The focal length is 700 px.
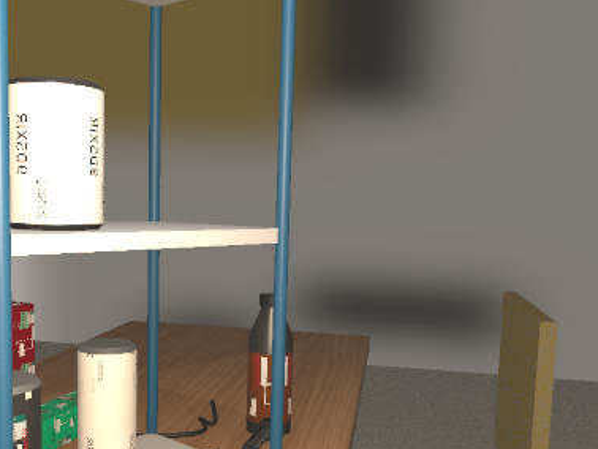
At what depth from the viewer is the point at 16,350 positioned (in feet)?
2.176

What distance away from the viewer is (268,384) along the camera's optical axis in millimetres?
805

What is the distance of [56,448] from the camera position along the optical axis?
72.8 cm

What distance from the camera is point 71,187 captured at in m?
0.499

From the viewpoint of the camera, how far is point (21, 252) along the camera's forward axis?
436 millimetres

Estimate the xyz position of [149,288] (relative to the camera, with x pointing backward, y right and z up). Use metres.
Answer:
(-0.753, -0.164, -0.070)

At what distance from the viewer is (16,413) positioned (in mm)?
534

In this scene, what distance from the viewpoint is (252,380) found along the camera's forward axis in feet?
2.669

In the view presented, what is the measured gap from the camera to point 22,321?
67.1cm

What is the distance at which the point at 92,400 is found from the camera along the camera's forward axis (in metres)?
0.583
